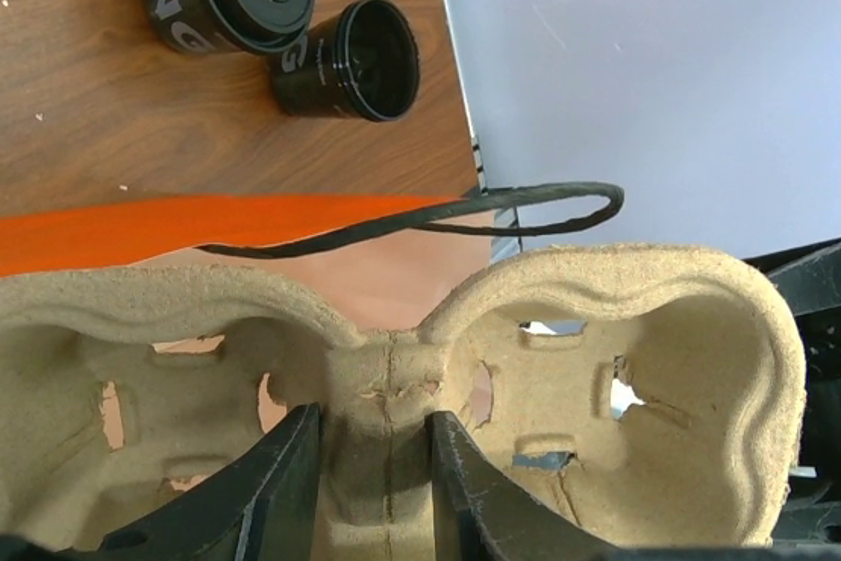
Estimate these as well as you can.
To make the brown cardboard carrier's bounding box enclose the black cup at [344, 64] as well, do you extend it on the right or left side?
1. left
2. right
2
To shove the brown cardboard carrier toward the middle of the image, which side of it do you press on, right or left?
1. right
2. left
2
